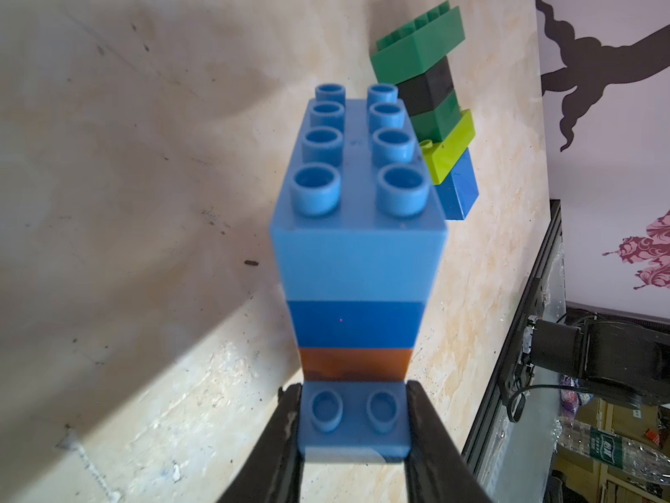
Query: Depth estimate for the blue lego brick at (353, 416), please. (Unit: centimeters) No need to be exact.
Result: approximately 8 cm
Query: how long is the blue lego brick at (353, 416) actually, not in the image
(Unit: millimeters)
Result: approximately 30 mm
